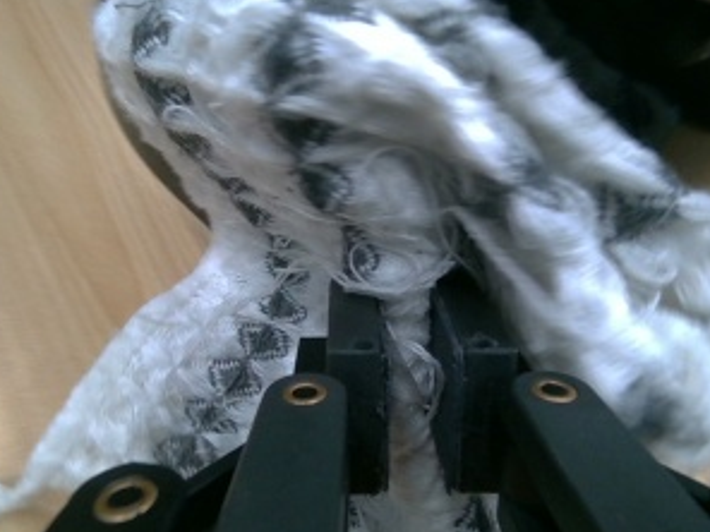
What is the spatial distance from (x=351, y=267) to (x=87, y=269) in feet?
0.30

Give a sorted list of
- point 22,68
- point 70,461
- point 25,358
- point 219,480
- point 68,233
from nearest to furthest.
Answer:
point 219,480
point 70,461
point 25,358
point 68,233
point 22,68

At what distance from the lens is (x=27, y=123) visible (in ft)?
0.56

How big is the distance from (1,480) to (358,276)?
0.300 feet

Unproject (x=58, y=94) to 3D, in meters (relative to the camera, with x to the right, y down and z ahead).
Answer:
(-0.103, -0.060, 0.180)

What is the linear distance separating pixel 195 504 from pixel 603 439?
49 millimetres

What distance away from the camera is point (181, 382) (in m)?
0.10

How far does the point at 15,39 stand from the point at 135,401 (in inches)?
6.50

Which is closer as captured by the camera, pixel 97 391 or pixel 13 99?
pixel 97 391

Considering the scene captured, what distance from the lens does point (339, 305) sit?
0.09 m

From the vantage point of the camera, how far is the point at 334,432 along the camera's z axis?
6.3 cm

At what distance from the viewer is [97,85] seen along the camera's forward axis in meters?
0.19

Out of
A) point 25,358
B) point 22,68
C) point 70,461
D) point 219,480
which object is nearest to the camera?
point 219,480

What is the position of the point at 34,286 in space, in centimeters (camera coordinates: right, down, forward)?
(-8.6, 0.5, 13.9)

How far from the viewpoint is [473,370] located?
0.08 metres

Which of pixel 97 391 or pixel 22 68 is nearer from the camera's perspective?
pixel 97 391

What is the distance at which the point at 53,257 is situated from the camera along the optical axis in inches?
5.72

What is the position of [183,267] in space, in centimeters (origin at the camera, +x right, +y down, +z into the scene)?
(-5.1, 0.0, 15.5)

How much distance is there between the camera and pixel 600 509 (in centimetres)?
5.1

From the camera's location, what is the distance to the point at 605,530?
4.8cm

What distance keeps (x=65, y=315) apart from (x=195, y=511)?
3.80 inches

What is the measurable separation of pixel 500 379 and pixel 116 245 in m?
0.12

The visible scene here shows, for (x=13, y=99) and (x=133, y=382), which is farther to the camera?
(x=13, y=99)
